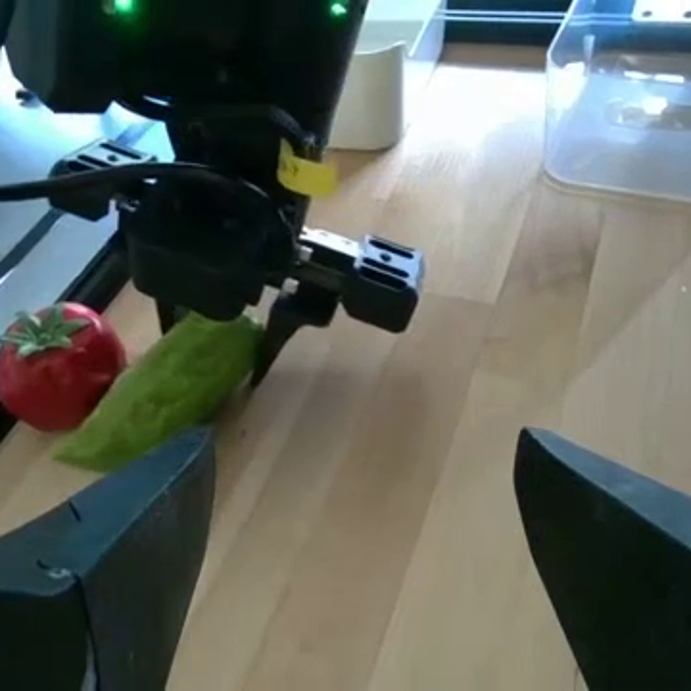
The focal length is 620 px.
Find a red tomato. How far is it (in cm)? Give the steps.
Location: (58, 367)
Edges: (15, 413), (95, 312)
Apparent span = sqrt((95 - 15)**2 + (413 - 312)**2) = 129 px
Real span ~ 6.5 cm
Depth = focal length * real span / apparent span = 620 * 6.5 / 129 = 31.2 cm
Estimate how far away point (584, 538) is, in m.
0.08
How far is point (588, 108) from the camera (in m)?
0.37
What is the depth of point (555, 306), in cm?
35.5
